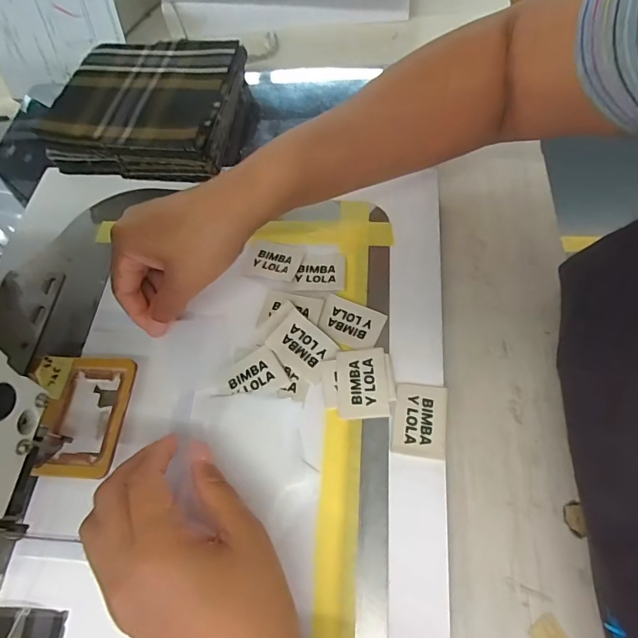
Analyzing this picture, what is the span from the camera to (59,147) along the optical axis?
15.56 inches

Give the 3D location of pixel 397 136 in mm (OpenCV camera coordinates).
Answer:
(55, -128, 290)

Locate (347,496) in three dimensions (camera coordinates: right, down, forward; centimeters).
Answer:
(1.8, 11.3, 26.3)

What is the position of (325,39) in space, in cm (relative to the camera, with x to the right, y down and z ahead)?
(0.8, -33.2, 49.2)

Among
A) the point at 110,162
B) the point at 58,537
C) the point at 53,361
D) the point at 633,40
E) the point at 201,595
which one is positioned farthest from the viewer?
the point at 110,162

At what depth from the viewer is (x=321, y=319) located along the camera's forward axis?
12.42 inches

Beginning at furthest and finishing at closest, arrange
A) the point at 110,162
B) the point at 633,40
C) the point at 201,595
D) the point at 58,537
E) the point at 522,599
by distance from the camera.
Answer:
1. the point at 110,162
2. the point at 58,537
3. the point at 522,599
4. the point at 633,40
5. the point at 201,595

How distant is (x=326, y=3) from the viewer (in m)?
0.487

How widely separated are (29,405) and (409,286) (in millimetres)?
258

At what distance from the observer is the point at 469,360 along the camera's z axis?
31.2 centimetres

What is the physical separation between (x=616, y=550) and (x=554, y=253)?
9.02 inches

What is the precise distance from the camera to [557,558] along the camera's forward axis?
250 millimetres

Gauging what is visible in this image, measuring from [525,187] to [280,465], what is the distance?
12.79 inches

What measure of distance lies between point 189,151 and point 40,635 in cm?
35.6

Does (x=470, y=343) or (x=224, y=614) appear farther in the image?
(x=470, y=343)

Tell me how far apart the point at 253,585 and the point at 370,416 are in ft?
0.396

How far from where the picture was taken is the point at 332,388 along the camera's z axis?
0.290m

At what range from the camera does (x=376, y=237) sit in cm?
34.6

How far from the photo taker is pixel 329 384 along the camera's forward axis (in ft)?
0.956

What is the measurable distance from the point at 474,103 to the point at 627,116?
0.301 ft

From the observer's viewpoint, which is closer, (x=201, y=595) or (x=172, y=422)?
(x=201, y=595)

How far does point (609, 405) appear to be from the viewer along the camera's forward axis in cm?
20.7

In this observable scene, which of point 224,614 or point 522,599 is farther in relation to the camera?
point 522,599
